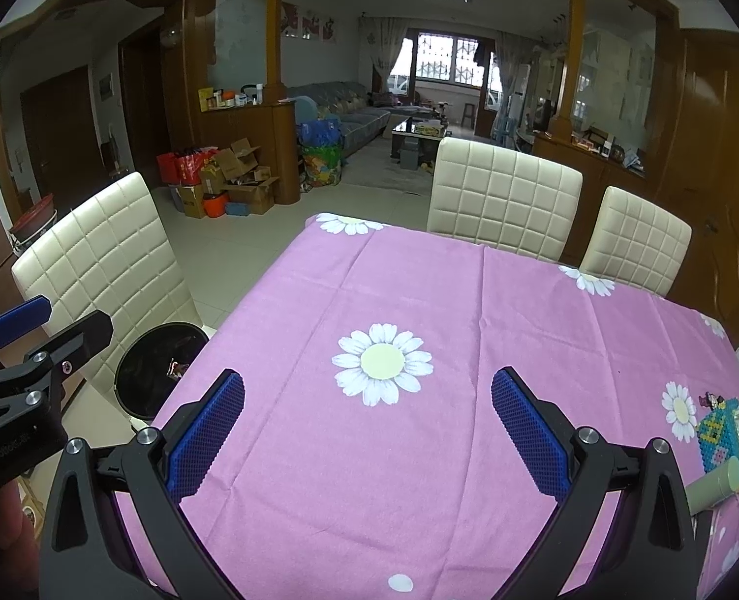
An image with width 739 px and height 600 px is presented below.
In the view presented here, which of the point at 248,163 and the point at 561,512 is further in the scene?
the point at 248,163

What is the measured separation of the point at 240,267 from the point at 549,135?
2.147m

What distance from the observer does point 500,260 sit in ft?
1.978

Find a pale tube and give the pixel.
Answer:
(718,486)

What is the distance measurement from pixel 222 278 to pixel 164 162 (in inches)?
56.91

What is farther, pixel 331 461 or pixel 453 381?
pixel 453 381

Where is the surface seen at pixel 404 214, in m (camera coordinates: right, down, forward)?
(0.277, -0.671, 2.313)

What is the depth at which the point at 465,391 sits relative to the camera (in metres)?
0.382

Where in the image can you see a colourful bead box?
(723, 437)

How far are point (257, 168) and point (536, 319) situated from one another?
7.561 ft

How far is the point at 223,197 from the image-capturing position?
7.073ft

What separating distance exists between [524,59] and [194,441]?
19.866 feet

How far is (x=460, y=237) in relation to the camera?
768 millimetres

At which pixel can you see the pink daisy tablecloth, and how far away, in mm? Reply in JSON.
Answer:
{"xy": [417, 319], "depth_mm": 476}

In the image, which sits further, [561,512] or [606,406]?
[606,406]

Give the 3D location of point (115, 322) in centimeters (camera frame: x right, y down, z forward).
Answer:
(-58.0, 5.7, 51.2)

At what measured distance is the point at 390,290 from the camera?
523 mm

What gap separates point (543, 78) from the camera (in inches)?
120.90

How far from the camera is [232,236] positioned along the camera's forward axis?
2.005 meters

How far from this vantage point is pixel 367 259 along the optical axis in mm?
582
